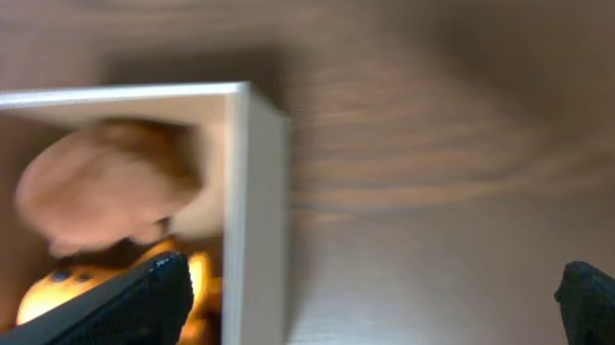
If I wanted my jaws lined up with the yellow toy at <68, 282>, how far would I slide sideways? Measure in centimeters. About 20.7cm left, I think.
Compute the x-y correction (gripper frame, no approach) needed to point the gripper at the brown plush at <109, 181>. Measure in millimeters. Move 180mm left and 79mm down.
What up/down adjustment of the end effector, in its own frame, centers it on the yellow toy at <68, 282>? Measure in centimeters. It's 14.0cm down in the gripper's frame.
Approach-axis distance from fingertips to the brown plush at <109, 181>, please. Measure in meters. 0.178m ahead.
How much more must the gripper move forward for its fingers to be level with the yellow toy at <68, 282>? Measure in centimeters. Roughly 14.7cm.
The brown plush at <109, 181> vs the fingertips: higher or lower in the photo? The brown plush at <109, 181> is higher in the photo.
